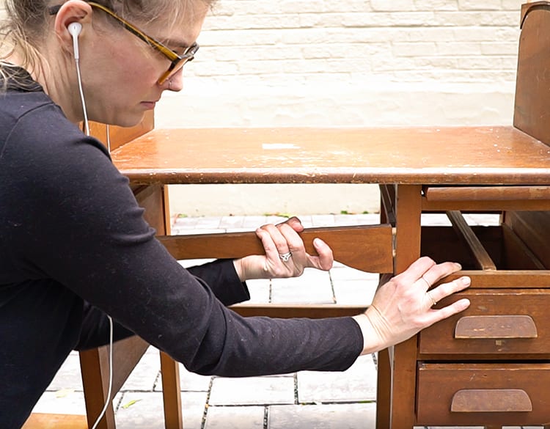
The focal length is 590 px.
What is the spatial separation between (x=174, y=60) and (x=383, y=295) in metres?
0.62

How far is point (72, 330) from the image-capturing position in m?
1.15

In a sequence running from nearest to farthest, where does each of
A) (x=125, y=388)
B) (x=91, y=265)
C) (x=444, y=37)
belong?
(x=91, y=265) → (x=125, y=388) → (x=444, y=37)

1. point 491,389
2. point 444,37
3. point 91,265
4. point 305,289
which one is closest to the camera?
point 91,265

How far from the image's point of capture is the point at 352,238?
127cm

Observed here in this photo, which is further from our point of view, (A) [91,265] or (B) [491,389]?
(B) [491,389]

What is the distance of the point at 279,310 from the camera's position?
1.92 m

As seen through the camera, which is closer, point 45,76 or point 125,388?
point 45,76

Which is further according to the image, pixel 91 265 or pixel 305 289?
pixel 305 289

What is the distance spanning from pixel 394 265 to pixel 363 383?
1.27 meters

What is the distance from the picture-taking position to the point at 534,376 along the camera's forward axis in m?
1.29

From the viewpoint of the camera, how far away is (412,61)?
459 centimetres

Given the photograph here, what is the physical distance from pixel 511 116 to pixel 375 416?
3257mm

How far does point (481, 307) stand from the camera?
1258mm

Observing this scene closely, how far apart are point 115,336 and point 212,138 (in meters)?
0.61

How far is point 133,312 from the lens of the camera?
931 millimetres

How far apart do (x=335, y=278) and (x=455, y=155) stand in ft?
7.08

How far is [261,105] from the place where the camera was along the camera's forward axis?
470 centimetres

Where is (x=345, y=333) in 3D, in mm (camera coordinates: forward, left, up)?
(1165, -140, -235)

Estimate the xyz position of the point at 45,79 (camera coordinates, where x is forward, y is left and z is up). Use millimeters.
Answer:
(994, 386, 228)

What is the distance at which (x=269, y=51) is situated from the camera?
15.0ft

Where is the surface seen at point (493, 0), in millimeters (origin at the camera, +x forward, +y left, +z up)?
(4422, -1636, 1606)

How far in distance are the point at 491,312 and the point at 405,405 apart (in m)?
0.29
